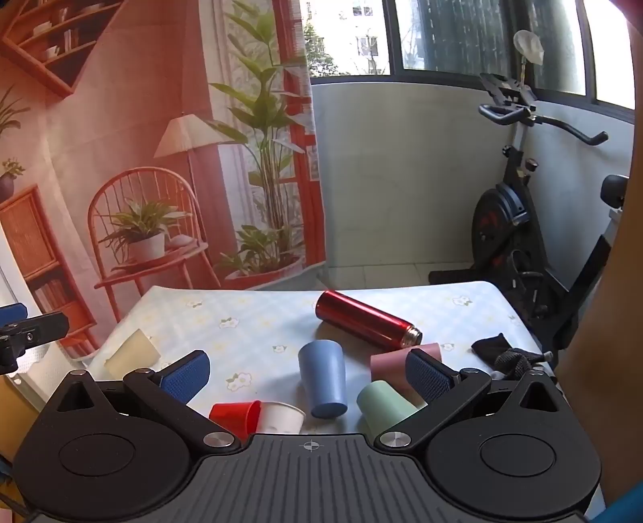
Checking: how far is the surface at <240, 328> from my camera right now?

58.7 centimetres.

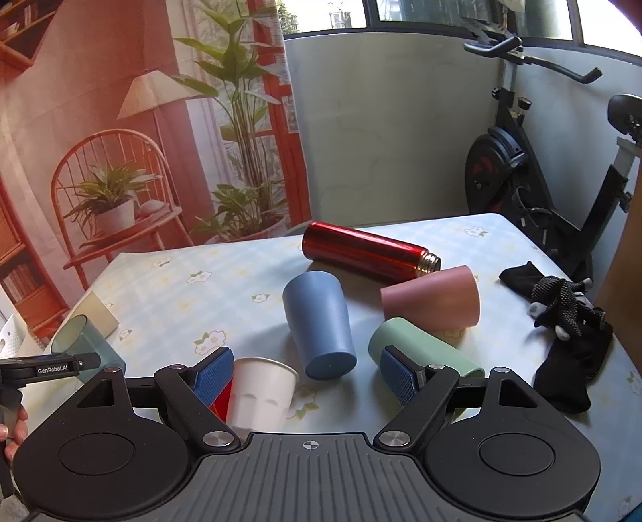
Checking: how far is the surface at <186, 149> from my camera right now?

83.3 centimetres.

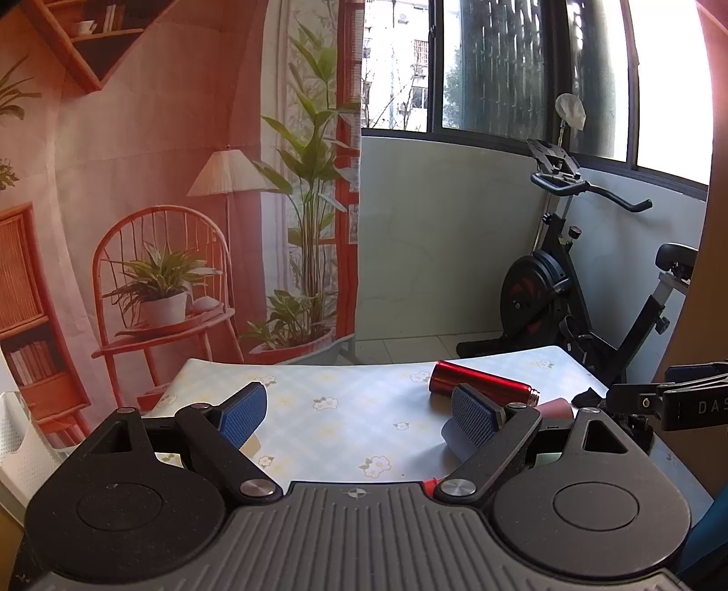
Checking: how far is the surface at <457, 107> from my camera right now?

140.6 centimetres.

